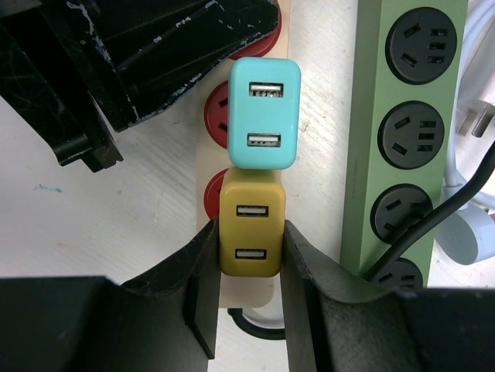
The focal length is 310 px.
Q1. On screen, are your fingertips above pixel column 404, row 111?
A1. no

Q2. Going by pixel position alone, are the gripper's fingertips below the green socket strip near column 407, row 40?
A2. yes

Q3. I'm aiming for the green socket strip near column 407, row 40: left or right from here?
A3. right

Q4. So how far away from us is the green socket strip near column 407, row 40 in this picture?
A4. approximately 15 cm

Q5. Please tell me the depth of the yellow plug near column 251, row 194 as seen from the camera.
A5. approximately 12 cm

